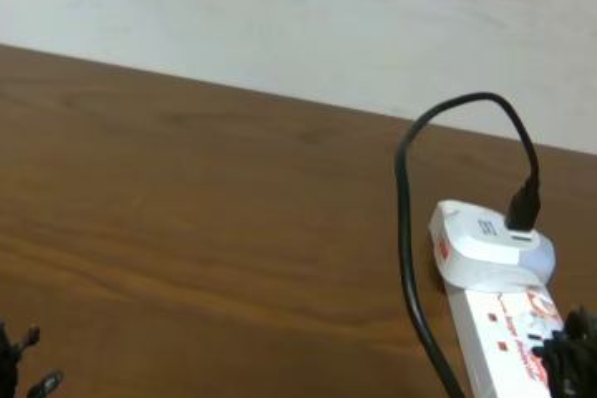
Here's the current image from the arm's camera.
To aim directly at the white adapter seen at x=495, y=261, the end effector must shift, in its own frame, down.
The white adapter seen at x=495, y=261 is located 288 millimeters from the end effector's fingertips.
